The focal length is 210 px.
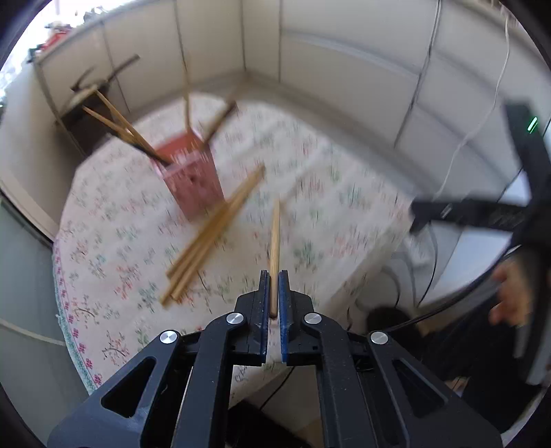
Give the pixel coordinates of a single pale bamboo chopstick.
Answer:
[274,237]

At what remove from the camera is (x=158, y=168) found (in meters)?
0.229

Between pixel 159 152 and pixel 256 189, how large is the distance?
163 mm

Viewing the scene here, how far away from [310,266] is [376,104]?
0.725 meters

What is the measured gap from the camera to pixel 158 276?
0.257 m

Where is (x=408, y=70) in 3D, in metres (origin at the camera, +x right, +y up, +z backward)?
(0.435, 0.507, -0.451)

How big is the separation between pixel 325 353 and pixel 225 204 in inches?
11.26

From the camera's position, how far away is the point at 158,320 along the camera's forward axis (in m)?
0.224

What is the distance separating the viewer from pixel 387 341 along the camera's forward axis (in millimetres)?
63

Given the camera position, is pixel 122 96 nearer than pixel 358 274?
No

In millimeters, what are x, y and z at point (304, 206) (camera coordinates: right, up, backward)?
(45, 28, -322)

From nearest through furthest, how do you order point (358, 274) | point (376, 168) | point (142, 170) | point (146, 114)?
1. point (358, 274)
2. point (142, 170)
3. point (376, 168)
4. point (146, 114)

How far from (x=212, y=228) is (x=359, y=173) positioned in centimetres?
27.1

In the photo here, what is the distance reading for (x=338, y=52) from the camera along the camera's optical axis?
616 mm

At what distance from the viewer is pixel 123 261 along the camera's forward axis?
26.5 centimetres

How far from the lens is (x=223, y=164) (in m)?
0.371

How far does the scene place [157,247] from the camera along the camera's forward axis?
0.281 metres

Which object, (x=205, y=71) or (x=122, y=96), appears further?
(x=205, y=71)
